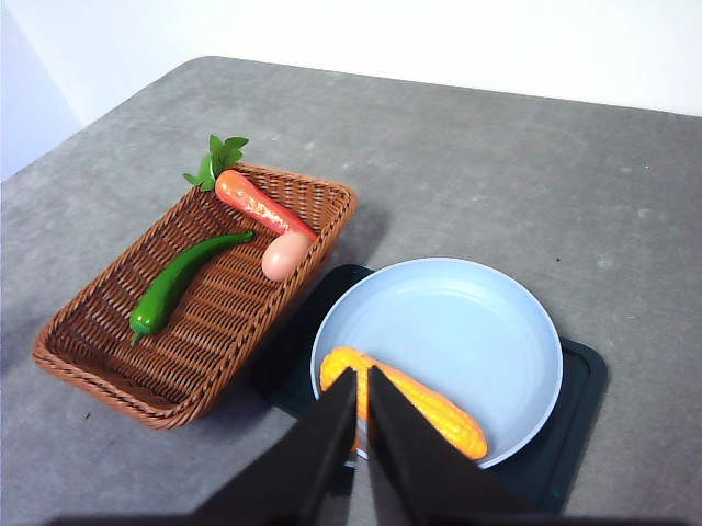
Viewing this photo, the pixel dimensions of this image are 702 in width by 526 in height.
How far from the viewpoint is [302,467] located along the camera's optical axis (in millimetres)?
76

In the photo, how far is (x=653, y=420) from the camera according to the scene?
365 millimetres

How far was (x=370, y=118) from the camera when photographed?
72.6cm

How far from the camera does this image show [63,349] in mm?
445

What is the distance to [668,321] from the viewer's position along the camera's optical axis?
1.376 ft

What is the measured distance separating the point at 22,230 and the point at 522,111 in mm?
696

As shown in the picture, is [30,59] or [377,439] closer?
[377,439]

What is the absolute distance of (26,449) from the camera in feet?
1.415

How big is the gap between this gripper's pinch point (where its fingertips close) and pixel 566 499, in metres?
0.288

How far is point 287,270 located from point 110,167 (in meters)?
0.441

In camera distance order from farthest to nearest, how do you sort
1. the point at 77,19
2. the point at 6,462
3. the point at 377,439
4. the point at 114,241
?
the point at 77,19, the point at 114,241, the point at 6,462, the point at 377,439

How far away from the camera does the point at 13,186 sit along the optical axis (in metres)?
0.755

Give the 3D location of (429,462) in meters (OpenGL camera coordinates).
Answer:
(0.011, -0.031, -0.076)

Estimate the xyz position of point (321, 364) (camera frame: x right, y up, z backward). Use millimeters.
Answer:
(-30, -82, -395)

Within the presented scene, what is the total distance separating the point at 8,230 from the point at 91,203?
0.377 feet

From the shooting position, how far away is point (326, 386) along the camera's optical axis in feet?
1.256

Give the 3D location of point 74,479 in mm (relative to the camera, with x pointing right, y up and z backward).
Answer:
(-233, -178, -404)

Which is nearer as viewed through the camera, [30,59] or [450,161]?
[450,161]

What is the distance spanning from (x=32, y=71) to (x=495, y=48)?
1.076m

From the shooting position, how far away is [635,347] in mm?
408

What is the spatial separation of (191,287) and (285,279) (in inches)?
5.38

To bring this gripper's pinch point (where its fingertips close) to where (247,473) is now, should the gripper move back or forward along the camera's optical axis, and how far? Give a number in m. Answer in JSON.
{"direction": "back", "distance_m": 0.049}

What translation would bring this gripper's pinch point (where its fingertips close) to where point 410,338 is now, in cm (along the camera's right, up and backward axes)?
(4.4, -3.9, -31.6)

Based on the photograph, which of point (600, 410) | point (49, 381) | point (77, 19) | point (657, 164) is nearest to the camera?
point (600, 410)

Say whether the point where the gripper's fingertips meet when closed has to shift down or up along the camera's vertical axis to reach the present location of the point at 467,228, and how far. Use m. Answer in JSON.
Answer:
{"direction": "up", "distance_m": 0.065}

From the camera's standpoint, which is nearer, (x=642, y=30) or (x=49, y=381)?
(x=49, y=381)

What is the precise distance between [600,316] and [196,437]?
36.0 cm
